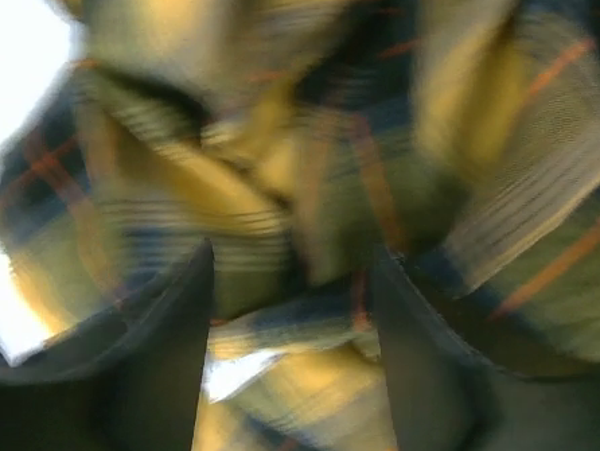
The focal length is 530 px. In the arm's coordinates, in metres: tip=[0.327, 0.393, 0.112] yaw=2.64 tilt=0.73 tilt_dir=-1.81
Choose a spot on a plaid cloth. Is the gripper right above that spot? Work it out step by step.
Plaid cloth: pixel (455, 61)
Where the gripper would land: (321, 219)
Gap right in the picture ≈ 0.044 m
Gap up in the picture ≈ 0.055 m
Picture right, in the arm's axes = (cos(yaw), sin(yaw)) = (cos(2.64), sin(2.64)) = (-0.877, 0.481)
Picture up, in the arm's axes = (-sin(yaw), cos(yaw)) = (-0.481, -0.877)
Move = gap right × picture right + gap up × picture up = 0.044 × (-0.877, 0.481) + 0.055 × (-0.481, -0.877) = (-0.065, -0.027) m
Target = tip + move = (0.327, 0.393) + (-0.065, -0.027) = (0.262, 0.366) m
Length of the move = √((-0.065)² + (-0.027)²) = 0.070 m
Lined up (within 0.02 m)? 0.070 ≥ 0.02, so no
